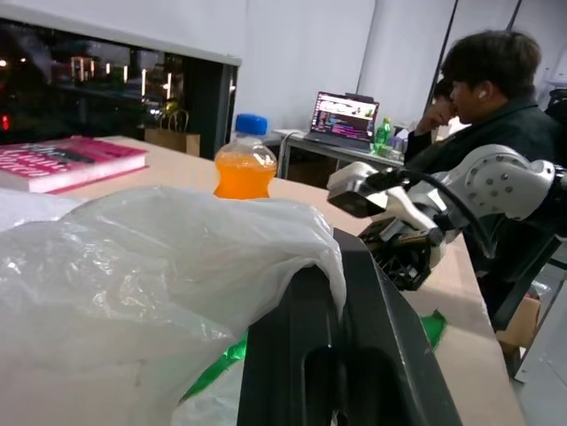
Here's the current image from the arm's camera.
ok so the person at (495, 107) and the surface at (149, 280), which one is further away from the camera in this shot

The person at (495, 107).

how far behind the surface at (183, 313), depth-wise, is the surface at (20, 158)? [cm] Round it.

About 44cm.

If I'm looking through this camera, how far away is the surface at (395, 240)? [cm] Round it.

About 30cm.

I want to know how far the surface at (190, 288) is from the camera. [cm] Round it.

About 8cm.

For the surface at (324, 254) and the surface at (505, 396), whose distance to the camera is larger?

The surface at (505, 396).

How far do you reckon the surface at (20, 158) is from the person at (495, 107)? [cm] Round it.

About 105cm.

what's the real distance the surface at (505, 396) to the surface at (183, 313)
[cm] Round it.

About 30cm.

